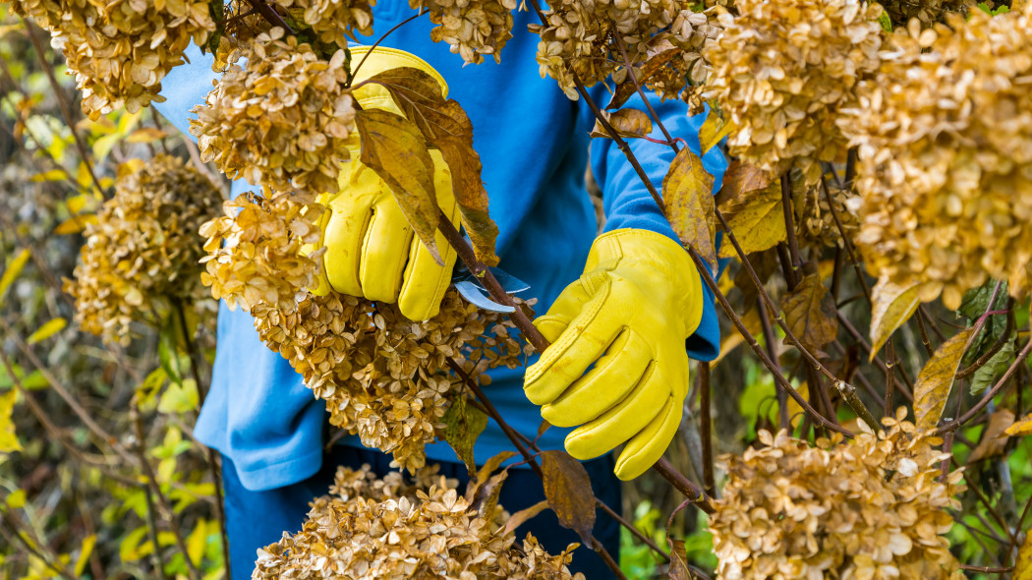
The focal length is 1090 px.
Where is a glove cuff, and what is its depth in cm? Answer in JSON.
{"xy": [656, 260], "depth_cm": 87.5}
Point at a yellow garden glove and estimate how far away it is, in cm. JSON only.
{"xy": [380, 221], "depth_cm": 78.6}
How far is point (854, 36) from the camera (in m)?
0.599
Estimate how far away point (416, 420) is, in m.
0.819
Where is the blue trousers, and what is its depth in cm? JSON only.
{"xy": [516, 495], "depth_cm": 112.1}
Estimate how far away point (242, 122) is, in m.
0.625
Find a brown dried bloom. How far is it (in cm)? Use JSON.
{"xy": [350, 330], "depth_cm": 81.6}
